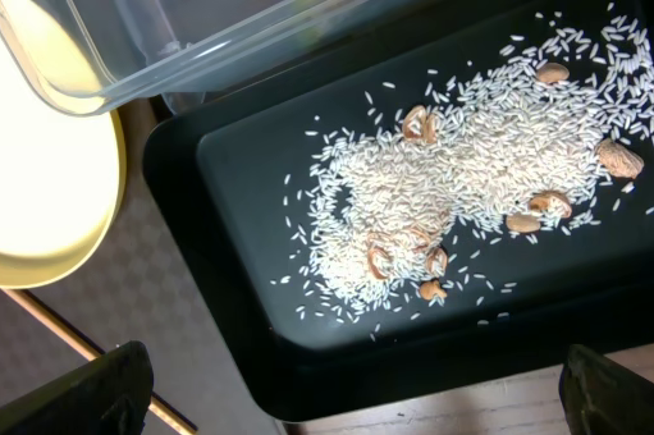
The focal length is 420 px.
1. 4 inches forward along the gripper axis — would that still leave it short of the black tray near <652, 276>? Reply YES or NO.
YES
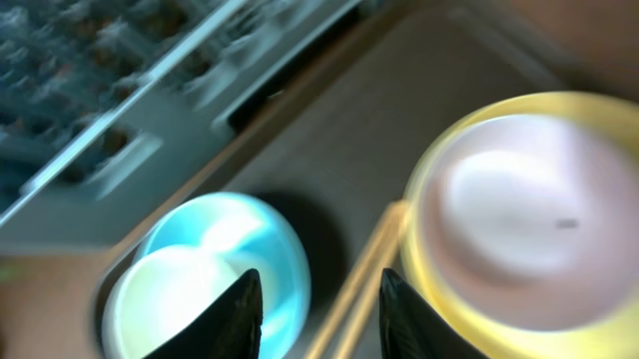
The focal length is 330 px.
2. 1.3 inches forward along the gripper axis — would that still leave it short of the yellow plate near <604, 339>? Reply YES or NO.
YES
